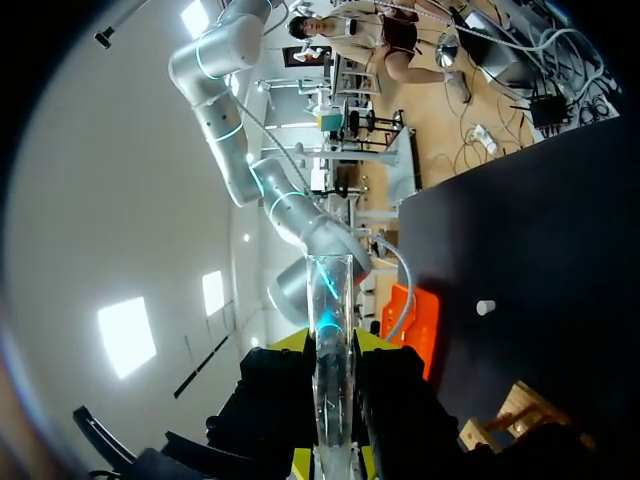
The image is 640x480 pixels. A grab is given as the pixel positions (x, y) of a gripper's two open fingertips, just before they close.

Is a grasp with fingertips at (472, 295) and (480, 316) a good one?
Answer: No

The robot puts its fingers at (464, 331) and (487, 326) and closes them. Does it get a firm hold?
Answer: No

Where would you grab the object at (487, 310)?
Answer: [[487, 292], [490, 319]]

